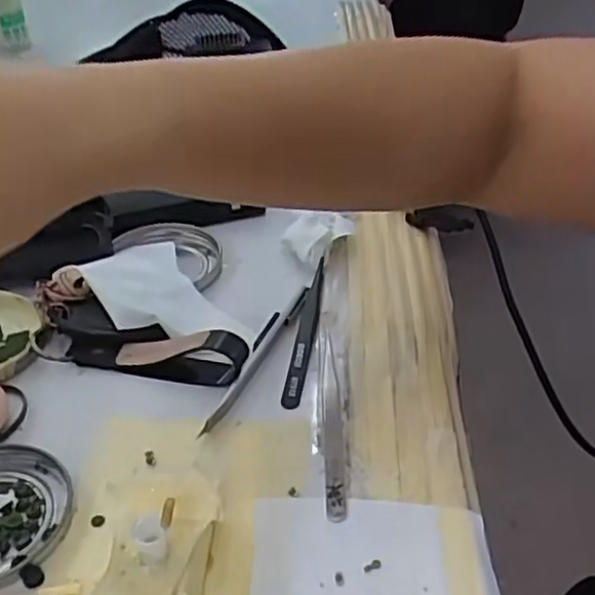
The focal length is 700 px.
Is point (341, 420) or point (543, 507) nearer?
point (341, 420)

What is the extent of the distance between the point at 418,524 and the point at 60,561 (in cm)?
16.3

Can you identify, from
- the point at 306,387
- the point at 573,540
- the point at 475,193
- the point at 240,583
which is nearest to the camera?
the point at 240,583

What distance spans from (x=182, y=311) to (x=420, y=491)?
18.9 cm

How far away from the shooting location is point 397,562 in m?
0.30

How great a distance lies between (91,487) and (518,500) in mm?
1055

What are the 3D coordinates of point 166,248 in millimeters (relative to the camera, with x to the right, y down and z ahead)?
(-89, -32, 493)

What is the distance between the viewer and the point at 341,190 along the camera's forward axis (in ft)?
1.05

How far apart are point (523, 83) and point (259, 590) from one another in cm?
25.7

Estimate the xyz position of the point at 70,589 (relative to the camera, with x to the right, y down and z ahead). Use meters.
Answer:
(-0.098, 0.126, 0.295)

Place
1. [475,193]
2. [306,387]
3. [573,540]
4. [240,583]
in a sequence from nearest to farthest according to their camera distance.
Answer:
[240,583] < [475,193] < [306,387] < [573,540]

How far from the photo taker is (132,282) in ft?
1.47

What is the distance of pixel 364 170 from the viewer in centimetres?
31.5

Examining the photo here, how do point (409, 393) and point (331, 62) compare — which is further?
point (409, 393)

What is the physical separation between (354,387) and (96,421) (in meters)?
0.14

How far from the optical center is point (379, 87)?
1.008 feet

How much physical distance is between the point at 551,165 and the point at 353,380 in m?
0.15

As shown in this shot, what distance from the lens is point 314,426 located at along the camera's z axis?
36.8 centimetres

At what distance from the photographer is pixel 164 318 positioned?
422mm

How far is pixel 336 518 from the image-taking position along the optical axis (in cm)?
32.1

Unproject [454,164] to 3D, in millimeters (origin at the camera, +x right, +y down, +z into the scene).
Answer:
(75, -62, 335)

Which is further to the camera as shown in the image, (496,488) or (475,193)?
(496,488)

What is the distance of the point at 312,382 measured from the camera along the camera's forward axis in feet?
1.29
